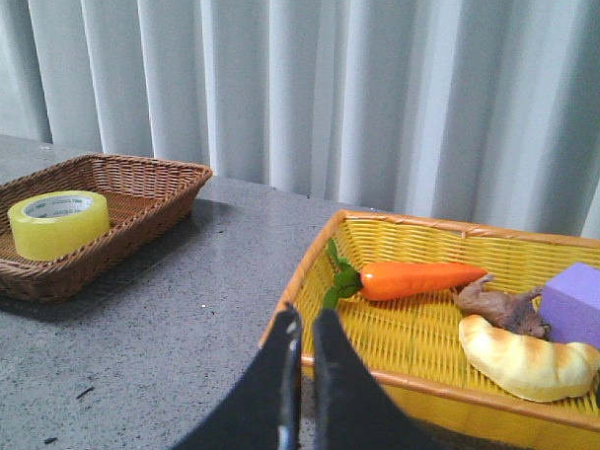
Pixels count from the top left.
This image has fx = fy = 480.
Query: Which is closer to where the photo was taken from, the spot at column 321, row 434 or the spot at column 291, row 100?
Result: The nearer to the camera, of the spot at column 321, row 434 and the spot at column 291, row 100, is the spot at column 321, row 434.
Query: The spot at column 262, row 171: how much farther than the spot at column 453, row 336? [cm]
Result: The extra depth of the spot at column 262, row 171 over the spot at column 453, row 336 is 42.5 centimeters.
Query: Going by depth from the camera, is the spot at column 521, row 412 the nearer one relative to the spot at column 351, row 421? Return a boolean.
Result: False
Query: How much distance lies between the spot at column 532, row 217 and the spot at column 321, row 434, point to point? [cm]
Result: The actual distance between the spot at column 532, row 217 and the spot at column 321, row 434 is close to 70.6 centimeters.
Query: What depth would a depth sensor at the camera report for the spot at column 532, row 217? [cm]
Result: The camera sees the spot at column 532, row 217 at a depth of 69.4 centimeters.
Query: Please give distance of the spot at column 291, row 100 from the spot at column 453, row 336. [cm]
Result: The direct distance between the spot at column 291, row 100 and the spot at column 453, row 336 works out to 47.4 centimeters.
